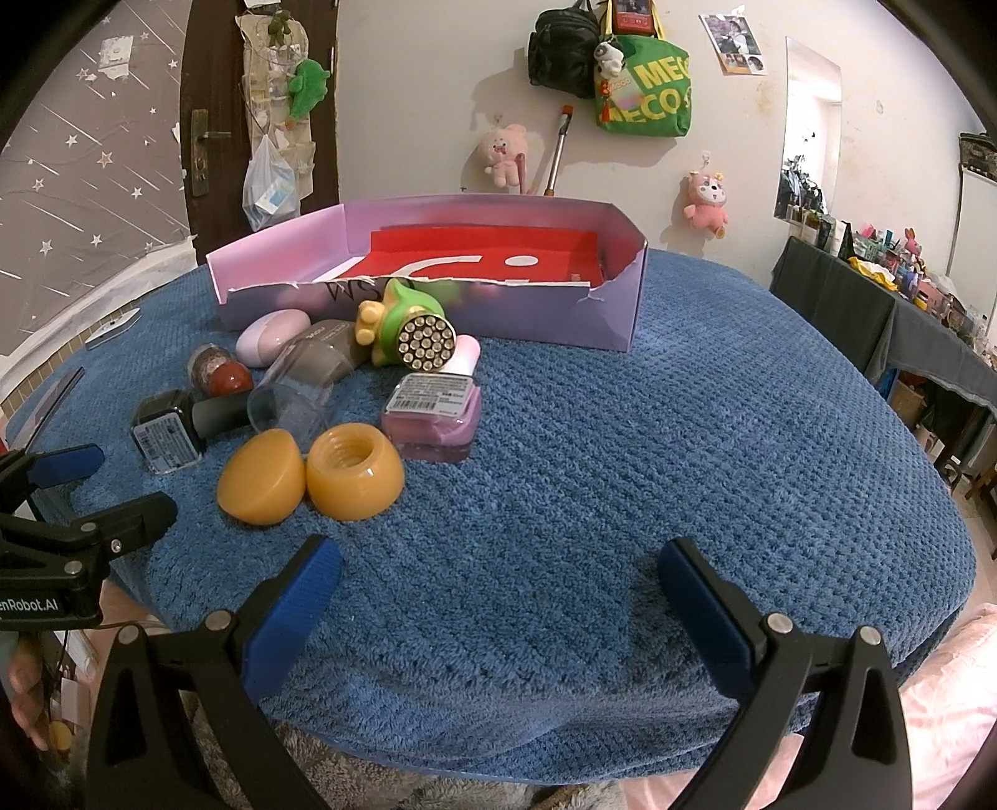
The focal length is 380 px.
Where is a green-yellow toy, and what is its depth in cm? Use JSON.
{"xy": [406, 327], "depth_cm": 16.4}
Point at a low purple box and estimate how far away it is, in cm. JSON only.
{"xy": [275, 268], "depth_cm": 29.9}
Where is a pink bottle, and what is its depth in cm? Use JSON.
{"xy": [430, 417], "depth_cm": 13.7}
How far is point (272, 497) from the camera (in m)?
0.111
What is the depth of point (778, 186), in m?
0.960
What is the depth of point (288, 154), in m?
0.845
